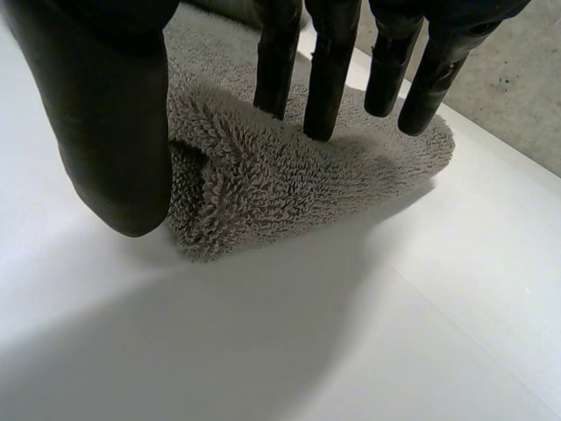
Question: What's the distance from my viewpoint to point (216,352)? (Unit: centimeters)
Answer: 17.1 cm

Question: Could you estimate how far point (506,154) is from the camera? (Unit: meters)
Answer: 0.509 m

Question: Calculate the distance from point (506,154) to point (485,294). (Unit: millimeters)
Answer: 340 mm

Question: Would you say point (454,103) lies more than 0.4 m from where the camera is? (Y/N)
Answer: Y

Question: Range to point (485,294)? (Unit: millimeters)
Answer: 262 mm

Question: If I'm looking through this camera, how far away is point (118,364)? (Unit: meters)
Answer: 0.156 m

